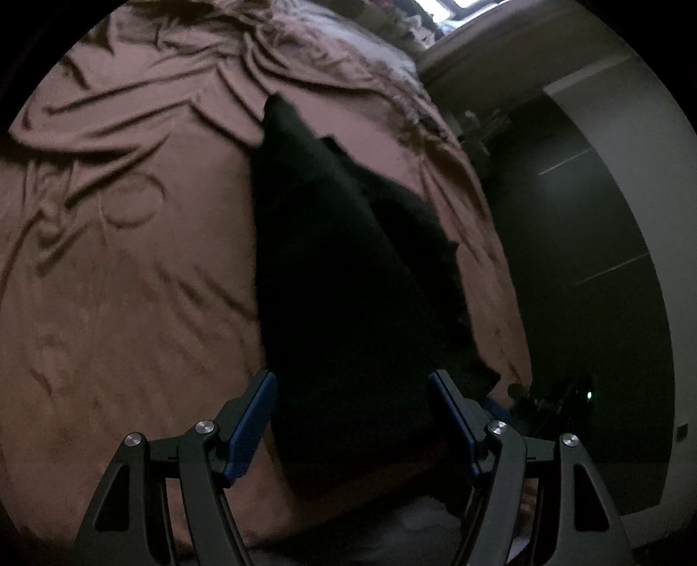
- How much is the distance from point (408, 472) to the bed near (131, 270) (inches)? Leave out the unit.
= 12.1
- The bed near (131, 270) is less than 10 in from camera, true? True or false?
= True.
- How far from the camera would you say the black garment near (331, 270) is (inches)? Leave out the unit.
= 7.9
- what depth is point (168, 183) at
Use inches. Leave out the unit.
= 6.5
